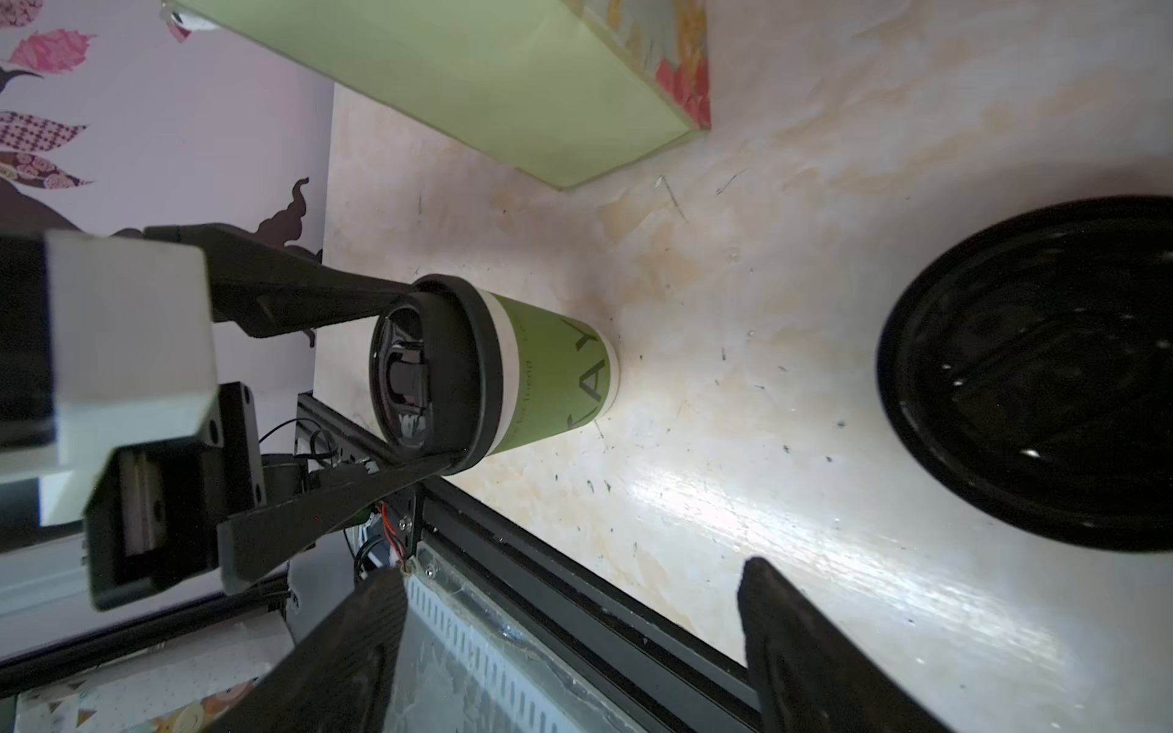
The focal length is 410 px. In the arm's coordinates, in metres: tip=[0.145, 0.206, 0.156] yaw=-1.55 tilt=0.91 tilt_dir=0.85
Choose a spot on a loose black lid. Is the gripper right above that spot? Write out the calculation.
Loose black lid: at (1040, 380)
Spot straight below the gripper: (769, 480)
Gap right in the image ≈ 0.089 m
Gap up in the image ≈ 0.044 m
Image right, in the arm's axes = (cos(yaw), sin(yaw)) = (cos(-1.55), sin(-1.55)) = (0.021, -1.000)
Image up, in the arm's axes = (-sin(yaw), cos(yaw)) = (1.000, 0.021)
Move = gap right · image right + gap up · image up = 0.089 · (0.021, -1.000) + 0.044 · (1.000, 0.021) = (0.046, -0.088) m
Target = tip + move = (0.145, 0.206) + (0.046, -0.088) = (0.191, 0.118) m
Length of the move = √(0.046² + (-0.088)²) = 0.099 m
Lined up (within 0.02 m)? 0.099 ≥ 0.02, so no
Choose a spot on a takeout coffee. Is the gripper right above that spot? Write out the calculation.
Takeout coffee: at (545, 380)
Spot straight below the gripper: (769, 480)
Gap right in the image ≈ -0.074 m
Gap up in the image ≈ 0.046 m
Image right, in the arm's axes = (cos(yaw), sin(yaw)) = (cos(-1.55), sin(-1.55)) = (0.021, -1.000)
Image up, in the arm's axes = (-sin(yaw), cos(yaw)) = (1.000, 0.021)
Move = gap right · image right + gap up · image up = -0.074 · (0.021, -1.000) + 0.046 · (1.000, 0.021) = (0.044, 0.075) m
Target = tip + move = (0.145, 0.206) + (0.044, 0.075) = (0.189, 0.281) m
Length of the move = √(0.044² + 0.075²) = 0.087 m
Lined up (within 0.02 m)? 0.087 ≥ 0.02, so no
